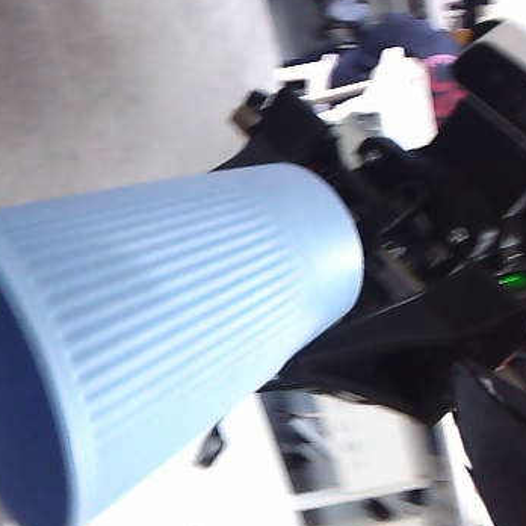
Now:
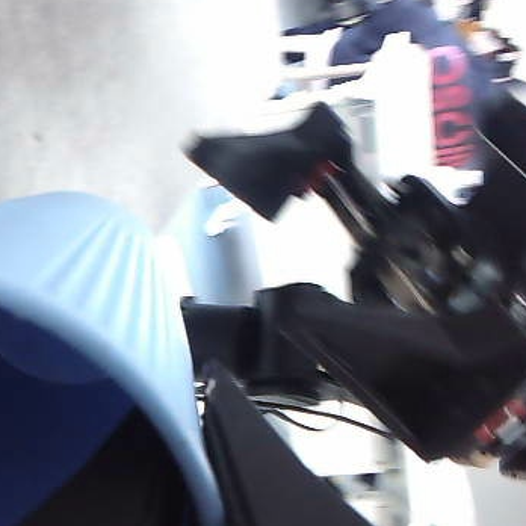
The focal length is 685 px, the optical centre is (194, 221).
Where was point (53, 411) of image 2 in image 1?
hidden
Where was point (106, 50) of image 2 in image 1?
[124, 79]
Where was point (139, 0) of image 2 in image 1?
[148, 33]
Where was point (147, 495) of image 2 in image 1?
on the gripper
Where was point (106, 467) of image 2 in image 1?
on the gripper
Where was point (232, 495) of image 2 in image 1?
on the gripper
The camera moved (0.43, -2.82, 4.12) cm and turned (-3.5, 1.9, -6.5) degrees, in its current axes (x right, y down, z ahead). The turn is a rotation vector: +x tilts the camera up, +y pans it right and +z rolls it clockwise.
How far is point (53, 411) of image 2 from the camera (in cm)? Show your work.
Match in image 1: hidden, so can't triangulate
Depth ≈ 17.2 cm
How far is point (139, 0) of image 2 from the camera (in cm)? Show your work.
Match in image 1: (148, 33)
Lens distortion: small
Without the rotation = (148, 33) rotated by (3.5, -1.9, 6.5) degrees = (149, -19)
Shift in y = -19 - 0 = -19 px
Pixels from centre = -19 - 221 = -240 px
Depth = (focal length * move down - pixels from centre * move ahead) / shift = (685 * (-2.82) - (-240) * 4.12) / (-19) = (-1931.7 - (-988.8)) / (-19) = -942.9 / (-19) = 49.6 cm
